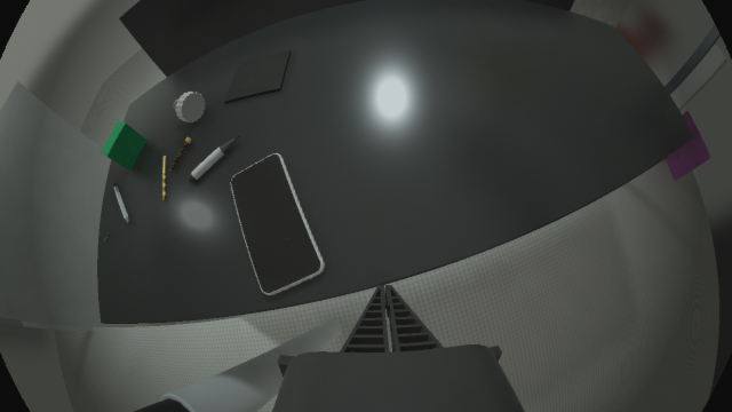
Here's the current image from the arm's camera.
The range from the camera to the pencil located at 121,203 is 10.6in.
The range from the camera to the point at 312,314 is 41.6in.
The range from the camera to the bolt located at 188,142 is 11.3in.
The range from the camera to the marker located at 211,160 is 10.5in.
